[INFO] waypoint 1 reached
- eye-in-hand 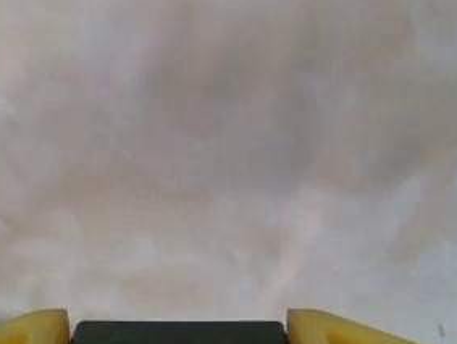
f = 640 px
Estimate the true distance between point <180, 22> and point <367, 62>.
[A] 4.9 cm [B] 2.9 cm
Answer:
[A]
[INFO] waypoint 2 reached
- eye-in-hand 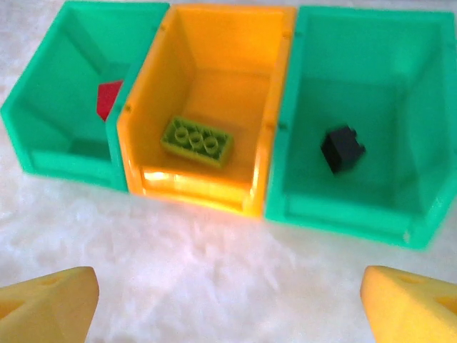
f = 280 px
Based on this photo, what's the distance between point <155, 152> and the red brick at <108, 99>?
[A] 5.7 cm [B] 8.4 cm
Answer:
[B]
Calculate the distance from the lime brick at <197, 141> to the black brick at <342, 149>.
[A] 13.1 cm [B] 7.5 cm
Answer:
[A]
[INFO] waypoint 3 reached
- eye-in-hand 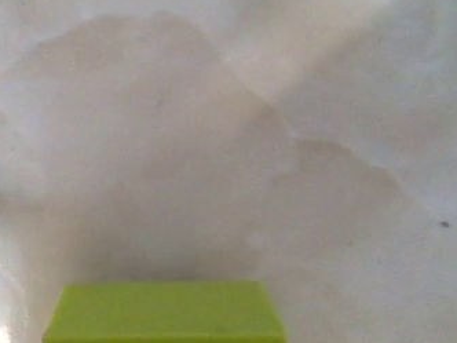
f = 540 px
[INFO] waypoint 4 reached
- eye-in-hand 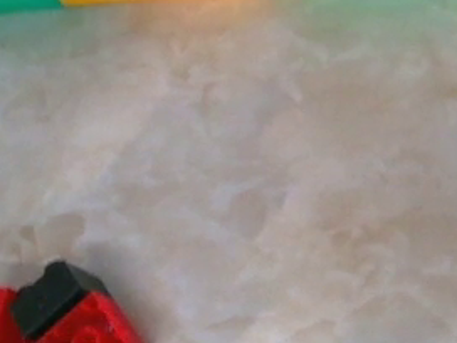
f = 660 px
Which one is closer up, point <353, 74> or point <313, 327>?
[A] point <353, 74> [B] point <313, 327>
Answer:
[B]
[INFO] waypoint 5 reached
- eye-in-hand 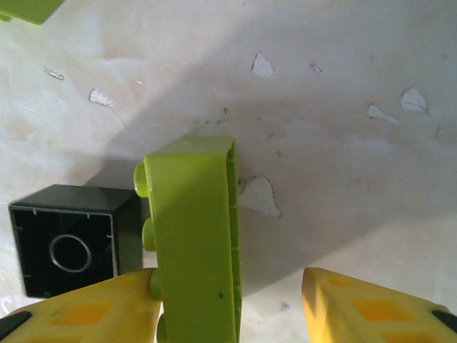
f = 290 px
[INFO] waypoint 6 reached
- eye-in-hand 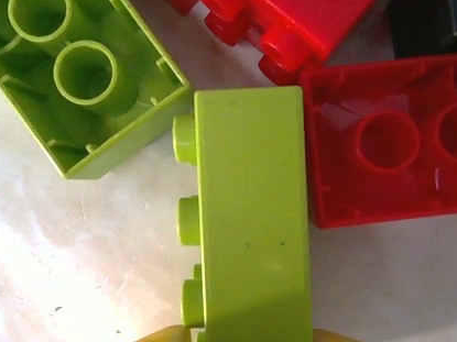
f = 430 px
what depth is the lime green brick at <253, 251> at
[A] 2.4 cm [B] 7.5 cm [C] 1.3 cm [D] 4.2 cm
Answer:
[B]
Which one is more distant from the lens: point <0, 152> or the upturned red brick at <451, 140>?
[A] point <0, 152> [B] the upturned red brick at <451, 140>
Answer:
[A]
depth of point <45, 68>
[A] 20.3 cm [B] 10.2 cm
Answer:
[B]
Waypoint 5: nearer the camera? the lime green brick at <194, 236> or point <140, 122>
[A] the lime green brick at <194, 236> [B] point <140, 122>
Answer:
[A]
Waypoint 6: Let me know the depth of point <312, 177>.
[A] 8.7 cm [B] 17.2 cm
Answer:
[A]
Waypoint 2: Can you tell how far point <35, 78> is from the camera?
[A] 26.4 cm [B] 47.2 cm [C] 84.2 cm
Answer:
[A]
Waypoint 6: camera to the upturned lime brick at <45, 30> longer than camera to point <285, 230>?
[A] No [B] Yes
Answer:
[B]
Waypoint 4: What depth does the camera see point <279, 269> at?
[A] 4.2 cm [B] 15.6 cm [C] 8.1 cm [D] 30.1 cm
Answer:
[D]
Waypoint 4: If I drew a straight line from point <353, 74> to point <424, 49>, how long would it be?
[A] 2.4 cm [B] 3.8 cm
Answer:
[B]
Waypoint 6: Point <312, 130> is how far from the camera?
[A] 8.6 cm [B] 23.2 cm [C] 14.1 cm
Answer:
[A]
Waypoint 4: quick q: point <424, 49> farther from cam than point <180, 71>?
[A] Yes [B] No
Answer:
[B]
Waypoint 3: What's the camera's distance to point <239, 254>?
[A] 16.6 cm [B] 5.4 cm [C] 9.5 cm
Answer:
[C]
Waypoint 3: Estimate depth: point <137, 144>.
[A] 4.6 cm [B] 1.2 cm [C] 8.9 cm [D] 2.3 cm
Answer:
[C]
